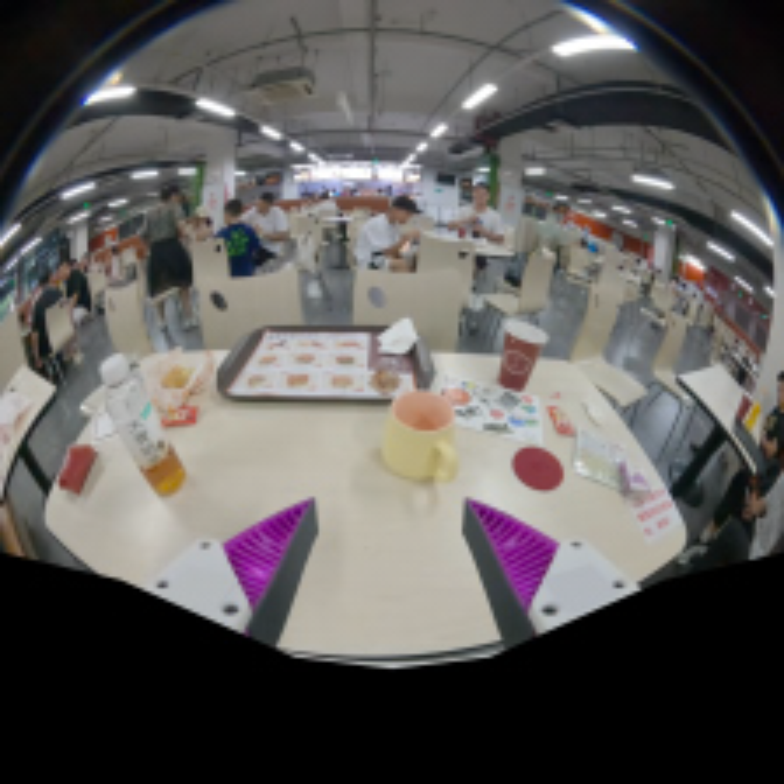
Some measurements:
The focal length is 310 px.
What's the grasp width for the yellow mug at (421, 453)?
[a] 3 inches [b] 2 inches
a
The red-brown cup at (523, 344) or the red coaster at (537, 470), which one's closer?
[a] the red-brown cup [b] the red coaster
b
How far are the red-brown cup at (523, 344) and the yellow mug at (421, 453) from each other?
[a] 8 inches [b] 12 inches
b
